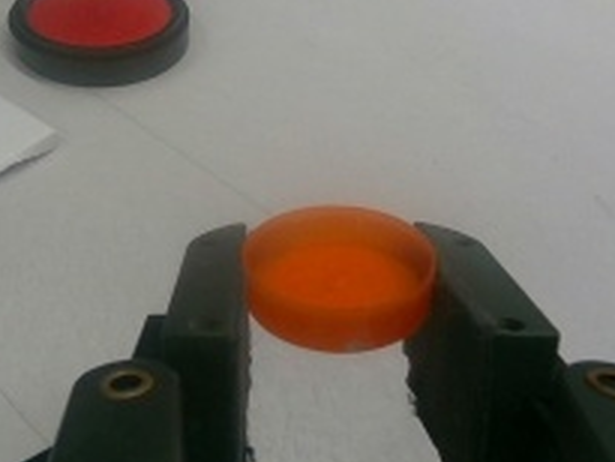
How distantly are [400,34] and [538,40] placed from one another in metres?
0.062

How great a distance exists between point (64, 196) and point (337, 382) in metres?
0.101

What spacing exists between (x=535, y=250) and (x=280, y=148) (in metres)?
0.089

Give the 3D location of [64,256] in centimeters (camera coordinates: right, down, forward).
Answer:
(-6.9, 0.7, 18.2)

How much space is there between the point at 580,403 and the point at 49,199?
0.170 m

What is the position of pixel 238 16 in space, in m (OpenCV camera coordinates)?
(-0.030, -0.093, 0.282)

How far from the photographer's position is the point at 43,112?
0.735 ft

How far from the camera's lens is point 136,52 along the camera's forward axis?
0.235m

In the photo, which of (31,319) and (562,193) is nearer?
(31,319)

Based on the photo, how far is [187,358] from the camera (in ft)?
0.229

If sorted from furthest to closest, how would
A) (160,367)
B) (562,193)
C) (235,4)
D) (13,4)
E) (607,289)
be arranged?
(235,4), (13,4), (562,193), (607,289), (160,367)

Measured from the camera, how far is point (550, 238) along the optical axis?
0.210m

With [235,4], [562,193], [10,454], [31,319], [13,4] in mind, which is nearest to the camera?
[10,454]

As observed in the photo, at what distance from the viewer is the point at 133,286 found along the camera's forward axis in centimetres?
17.8

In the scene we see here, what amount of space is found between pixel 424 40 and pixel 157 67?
0.382 feet

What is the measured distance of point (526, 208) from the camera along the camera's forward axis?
0.218 m

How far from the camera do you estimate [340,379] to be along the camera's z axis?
0.166 m

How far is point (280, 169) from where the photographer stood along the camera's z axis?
0.714ft

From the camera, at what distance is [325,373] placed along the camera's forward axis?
166 mm

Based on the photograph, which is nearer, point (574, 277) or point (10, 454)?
point (10, 454)

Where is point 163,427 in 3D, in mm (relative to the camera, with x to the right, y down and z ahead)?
(-14, 19, 61)

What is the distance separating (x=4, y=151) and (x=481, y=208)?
15.6 centimetres
